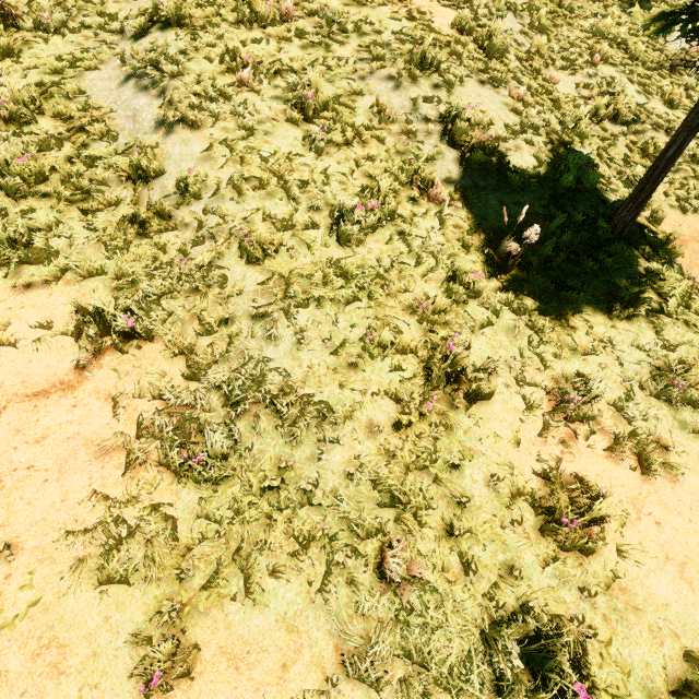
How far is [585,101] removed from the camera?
809 cm

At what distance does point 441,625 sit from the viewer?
248 cm

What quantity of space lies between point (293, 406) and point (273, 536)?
103 cm

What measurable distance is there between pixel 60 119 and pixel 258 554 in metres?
6.18

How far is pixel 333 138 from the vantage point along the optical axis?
199 inches

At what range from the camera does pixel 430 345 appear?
3652 mm

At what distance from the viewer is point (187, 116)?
4.56m

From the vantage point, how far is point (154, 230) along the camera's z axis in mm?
4023

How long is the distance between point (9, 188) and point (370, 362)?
15.3ft

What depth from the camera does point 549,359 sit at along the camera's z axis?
12.5 ft

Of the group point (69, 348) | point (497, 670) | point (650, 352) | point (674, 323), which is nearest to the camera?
point (497, 670)

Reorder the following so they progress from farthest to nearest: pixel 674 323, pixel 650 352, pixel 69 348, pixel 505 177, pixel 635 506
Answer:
pixel 505 177 > pixel 674 323 > pixel 650 352 > pixel 69 348 > pixel 635 506

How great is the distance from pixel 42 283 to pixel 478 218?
210 inches

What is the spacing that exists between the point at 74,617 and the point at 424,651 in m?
2.39

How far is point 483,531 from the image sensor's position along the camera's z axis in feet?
9.26

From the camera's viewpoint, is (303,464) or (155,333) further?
(155,333)

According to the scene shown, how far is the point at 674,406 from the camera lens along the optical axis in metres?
3.55

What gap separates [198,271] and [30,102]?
3.86 metres

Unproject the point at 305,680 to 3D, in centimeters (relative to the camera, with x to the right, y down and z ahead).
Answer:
(-30, 225, 237)

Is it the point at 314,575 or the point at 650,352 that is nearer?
the point at 314,575

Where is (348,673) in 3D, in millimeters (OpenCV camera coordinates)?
(-4, 2150, 2320)

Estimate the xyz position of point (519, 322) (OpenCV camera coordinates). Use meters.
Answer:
(1.95, -0.31, 4.02)

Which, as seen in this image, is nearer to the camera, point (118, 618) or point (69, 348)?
point (118, 618)
